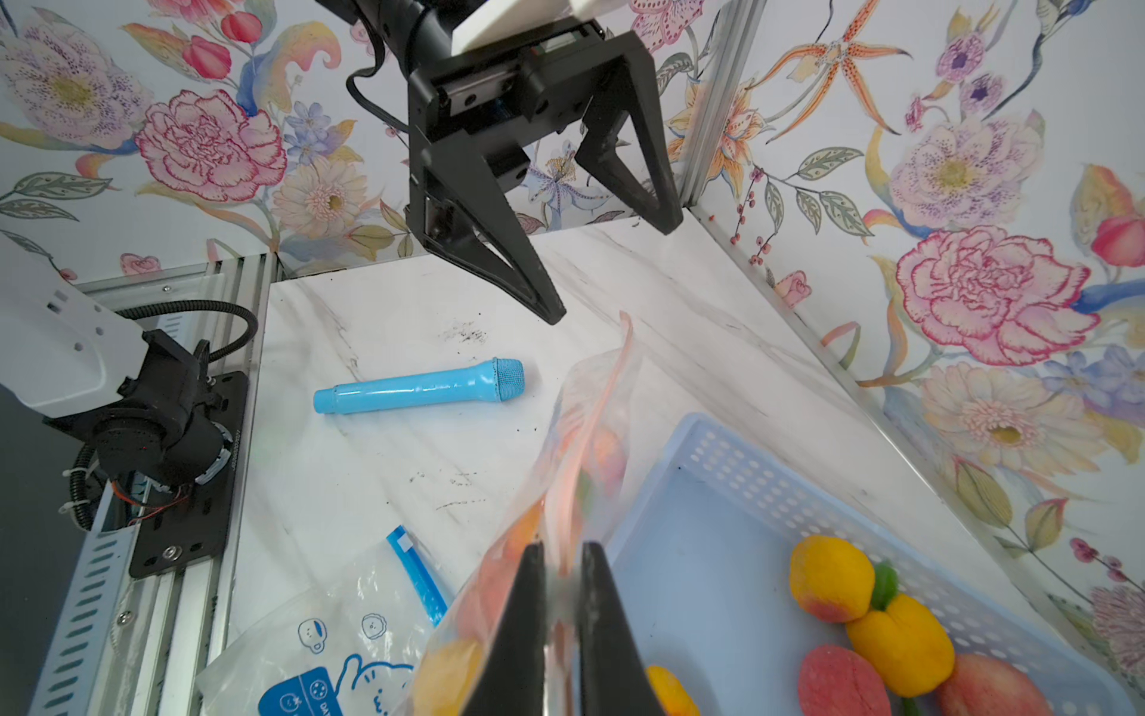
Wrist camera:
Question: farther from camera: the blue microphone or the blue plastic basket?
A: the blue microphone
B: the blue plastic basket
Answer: A

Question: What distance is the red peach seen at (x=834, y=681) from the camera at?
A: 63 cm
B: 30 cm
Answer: B

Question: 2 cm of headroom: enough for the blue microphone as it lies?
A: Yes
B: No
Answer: B

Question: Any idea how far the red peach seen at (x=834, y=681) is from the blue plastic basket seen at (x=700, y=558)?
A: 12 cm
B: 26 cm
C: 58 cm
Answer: A

